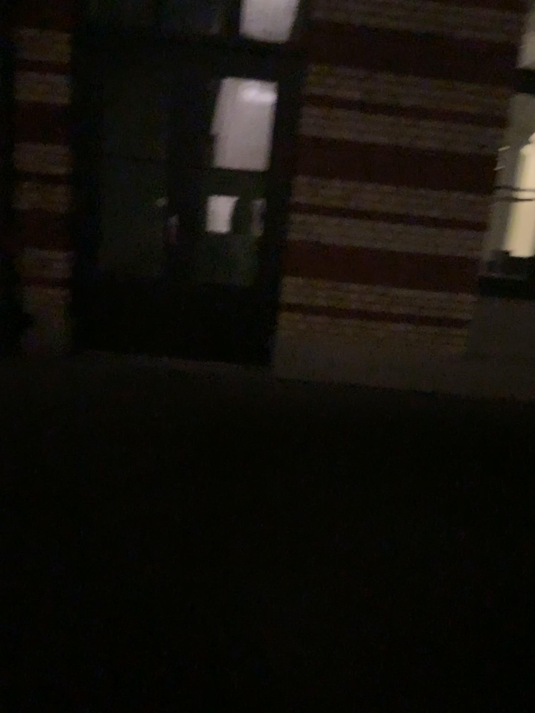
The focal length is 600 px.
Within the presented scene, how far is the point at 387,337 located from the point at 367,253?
0.70m

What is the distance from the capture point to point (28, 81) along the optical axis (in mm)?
4281

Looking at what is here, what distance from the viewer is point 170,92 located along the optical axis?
4.56m

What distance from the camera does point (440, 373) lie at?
194 inches

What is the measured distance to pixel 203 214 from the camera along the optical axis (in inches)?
189

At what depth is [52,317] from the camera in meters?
4.74

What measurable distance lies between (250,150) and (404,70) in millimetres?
1272

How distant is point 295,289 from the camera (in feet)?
15.6

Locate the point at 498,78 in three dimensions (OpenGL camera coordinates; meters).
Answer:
(1.71, 1.99, -4.38)

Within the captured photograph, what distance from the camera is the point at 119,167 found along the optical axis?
4.68 m

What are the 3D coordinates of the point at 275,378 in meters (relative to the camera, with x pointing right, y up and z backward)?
(0.08, -0.24, -4.84)

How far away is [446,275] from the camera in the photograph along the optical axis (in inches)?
186

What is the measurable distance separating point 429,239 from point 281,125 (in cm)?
145

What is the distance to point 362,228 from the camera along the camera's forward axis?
182 inches

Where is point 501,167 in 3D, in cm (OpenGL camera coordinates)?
(179, 138, -455)

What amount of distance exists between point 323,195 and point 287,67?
38.7 inches
